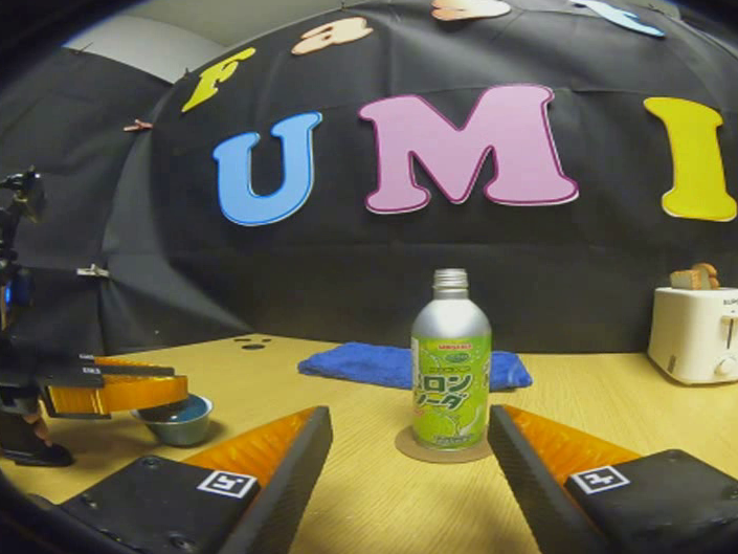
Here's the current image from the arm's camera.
What distance is the round coaster at pixel <444, 458> from the camera at? Answer: 9.7 in.
Range to point <249, 224>? Answer: 27.9 in.
Find the depth of point <247, 83>. Answer: 26.9 in.
Out of point <612, 411> and point <297, 119>, which is closer in? Answer: Point <612, 411>.
camera to point <269, 335> distance pls Answer: 32.6 in.
